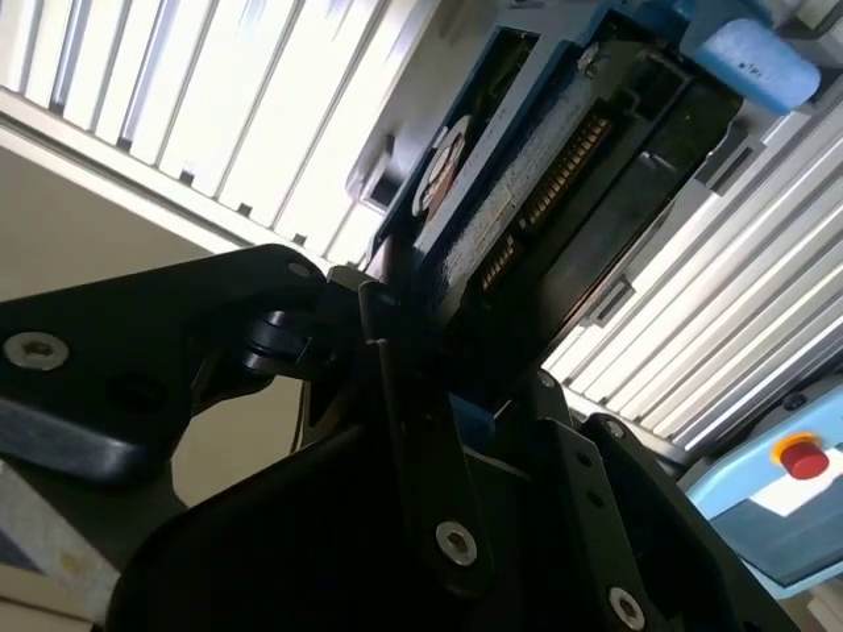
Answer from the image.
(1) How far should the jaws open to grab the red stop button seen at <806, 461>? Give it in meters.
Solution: 0.028 meters
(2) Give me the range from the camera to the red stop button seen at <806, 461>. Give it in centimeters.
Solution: 38.6 centimeters
